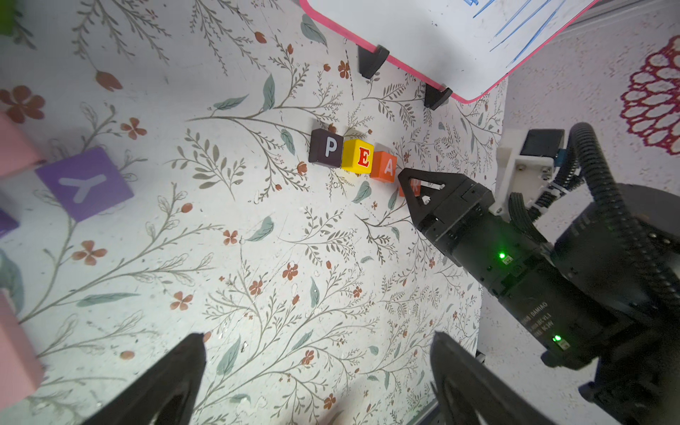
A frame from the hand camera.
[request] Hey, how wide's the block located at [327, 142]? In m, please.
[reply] 0.032 meters
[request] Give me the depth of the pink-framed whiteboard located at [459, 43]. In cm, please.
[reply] 26.6 centimeters
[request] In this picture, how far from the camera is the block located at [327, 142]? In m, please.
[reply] 0.228 meters
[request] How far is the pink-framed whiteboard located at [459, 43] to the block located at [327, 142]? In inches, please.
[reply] 7.6 inches
